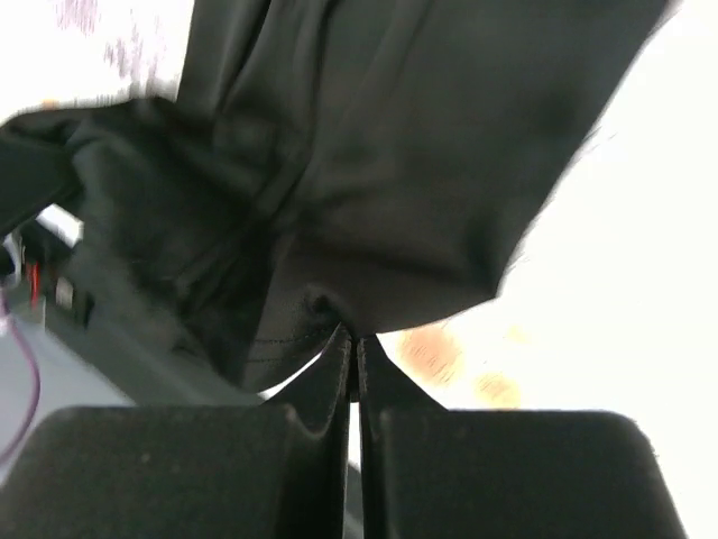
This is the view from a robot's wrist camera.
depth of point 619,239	0.189 m
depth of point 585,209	0.191 m
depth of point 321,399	0.083 m
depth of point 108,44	0.275 m
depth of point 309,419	0.073 m
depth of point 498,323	0.226 m
